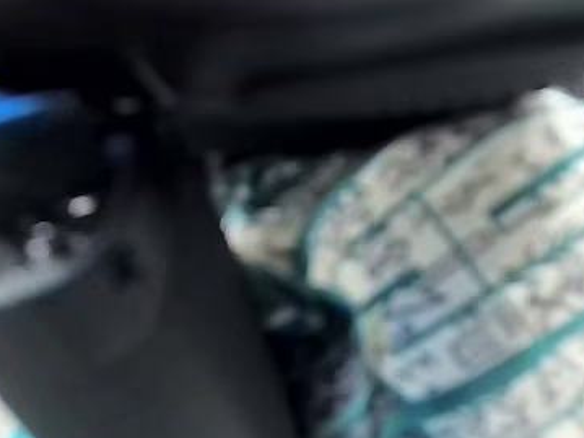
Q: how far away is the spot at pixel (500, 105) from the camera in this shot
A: about 7.4cm
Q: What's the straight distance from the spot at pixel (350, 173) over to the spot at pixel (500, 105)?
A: about 2.6cm
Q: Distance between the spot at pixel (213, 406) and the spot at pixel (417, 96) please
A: about 6.0cm
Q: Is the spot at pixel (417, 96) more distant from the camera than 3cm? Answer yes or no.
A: yes
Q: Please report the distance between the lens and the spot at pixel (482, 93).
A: about 6.9cm
